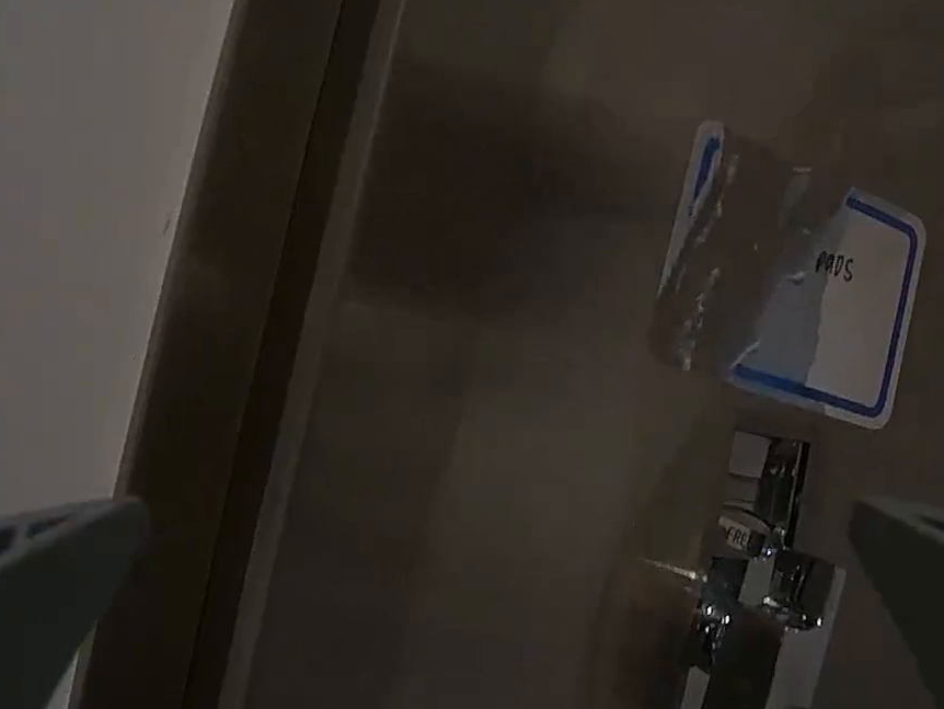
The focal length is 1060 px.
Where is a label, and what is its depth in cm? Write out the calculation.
Position in the image: (822, 345)
Edge pixels: (804, 407), (871, 193)
Span in pixels = √((871 − 804)² + (407 − 193)²) = 224 px
True span ≈ 5.9 cm
Distance from the camera = focal length × true span / span in pixels = 1060 × 5.9 / 224 = 27.9 cm
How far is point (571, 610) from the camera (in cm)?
23.1
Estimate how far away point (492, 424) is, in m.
0.221
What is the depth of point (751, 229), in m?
0.257
